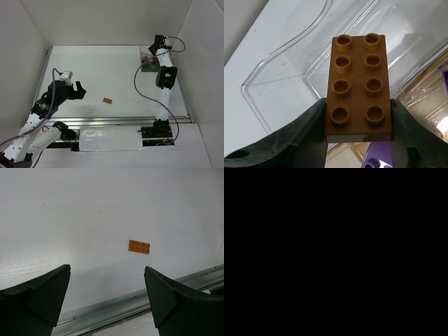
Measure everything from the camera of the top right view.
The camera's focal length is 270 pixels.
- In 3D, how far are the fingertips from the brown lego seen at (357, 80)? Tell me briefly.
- Measured from the fingertips, the brown lego seen at (357, 80) is 0.6 inches away.
